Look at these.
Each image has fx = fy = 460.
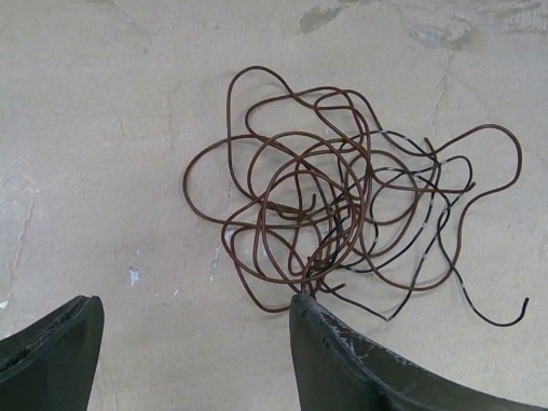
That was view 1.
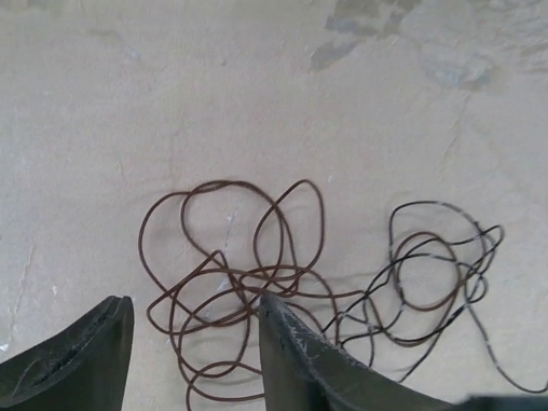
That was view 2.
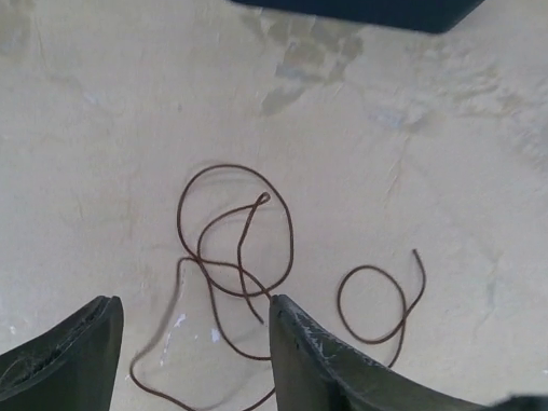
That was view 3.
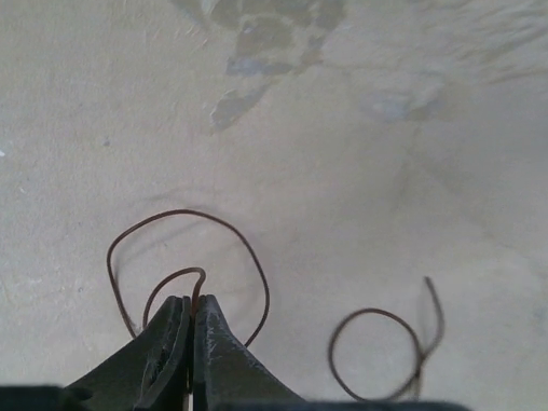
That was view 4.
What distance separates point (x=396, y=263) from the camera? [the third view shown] around 30.5 cm
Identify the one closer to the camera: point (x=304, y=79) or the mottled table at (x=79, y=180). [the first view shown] the mottled table at (x=79, y=180)
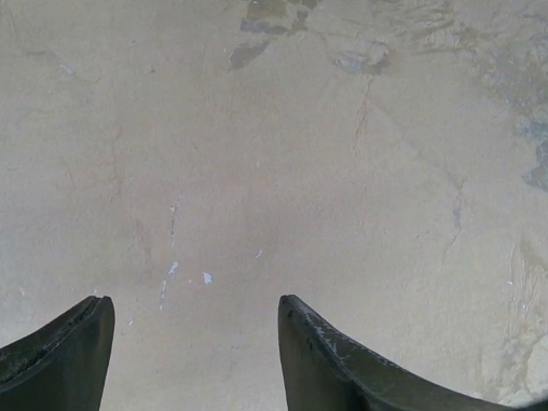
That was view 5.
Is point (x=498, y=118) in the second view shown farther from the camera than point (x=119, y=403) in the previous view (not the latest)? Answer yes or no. yes
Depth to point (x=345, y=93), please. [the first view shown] around 29.0 cm
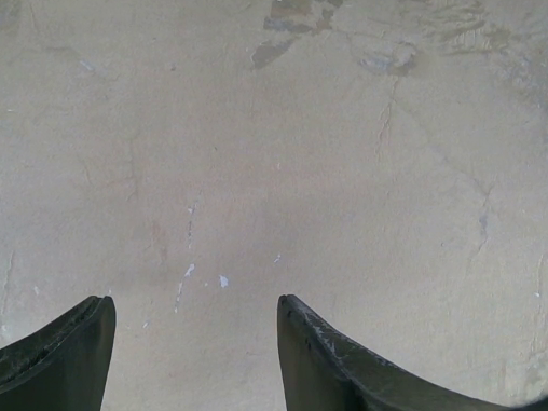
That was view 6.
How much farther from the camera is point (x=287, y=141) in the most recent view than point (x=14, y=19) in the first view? 5.9 cm
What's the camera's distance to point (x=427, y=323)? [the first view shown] around 26.3 cm
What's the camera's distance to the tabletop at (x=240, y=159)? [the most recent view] around 29.5 cm
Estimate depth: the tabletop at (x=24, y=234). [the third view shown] around 23.8 cm
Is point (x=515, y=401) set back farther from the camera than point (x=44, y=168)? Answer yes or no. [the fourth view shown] yes
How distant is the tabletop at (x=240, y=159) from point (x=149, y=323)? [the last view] around 11.5 cm
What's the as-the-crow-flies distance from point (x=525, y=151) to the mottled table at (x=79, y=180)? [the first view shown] around 27.3 cm
